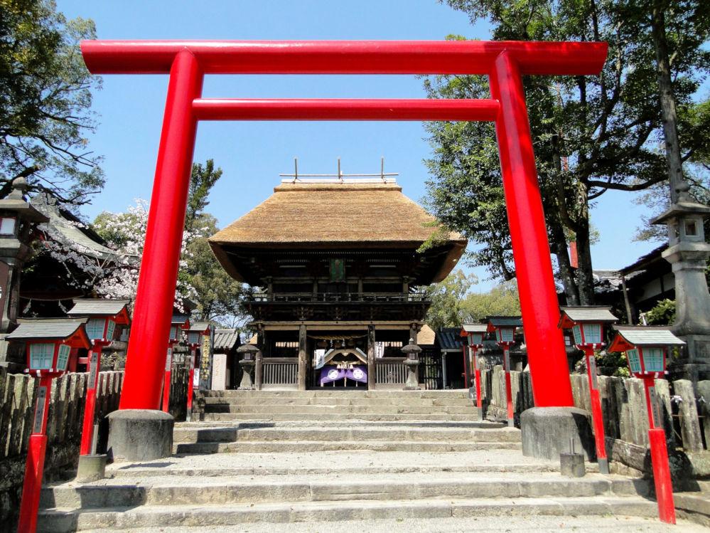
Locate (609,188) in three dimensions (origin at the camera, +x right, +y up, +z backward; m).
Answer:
(5.60, 1.72, -10.95)

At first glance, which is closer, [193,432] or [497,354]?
[193,432]

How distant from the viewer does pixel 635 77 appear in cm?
985

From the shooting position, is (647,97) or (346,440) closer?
(346,440)

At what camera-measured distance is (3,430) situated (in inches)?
163

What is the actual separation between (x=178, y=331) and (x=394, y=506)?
5359 mm

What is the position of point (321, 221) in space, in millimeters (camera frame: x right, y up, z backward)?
(-1119, 1500, -16672)

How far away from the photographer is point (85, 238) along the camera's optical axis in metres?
18.4

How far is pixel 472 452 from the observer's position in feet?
21.4

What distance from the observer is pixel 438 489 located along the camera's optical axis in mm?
4582

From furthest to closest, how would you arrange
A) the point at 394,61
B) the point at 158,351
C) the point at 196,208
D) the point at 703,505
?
the point at 196,208 → the point at 394,61 → the point at 158,351 → the point at 703,505

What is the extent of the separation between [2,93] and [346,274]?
1068cm

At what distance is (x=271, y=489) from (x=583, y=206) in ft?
28.3

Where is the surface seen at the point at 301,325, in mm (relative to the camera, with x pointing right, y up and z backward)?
(-1660, -1837, -15500)

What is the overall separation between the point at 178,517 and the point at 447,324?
95.6 feet

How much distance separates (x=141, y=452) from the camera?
589 cm

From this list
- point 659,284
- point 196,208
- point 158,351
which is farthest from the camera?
point 196,208

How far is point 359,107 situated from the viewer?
7.64m

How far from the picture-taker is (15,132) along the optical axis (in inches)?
532

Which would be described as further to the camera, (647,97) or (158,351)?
(647,97)

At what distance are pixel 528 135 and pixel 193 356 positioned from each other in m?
7.24

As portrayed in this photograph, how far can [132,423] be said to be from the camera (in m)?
5.92

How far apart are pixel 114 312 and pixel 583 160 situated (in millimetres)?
9229
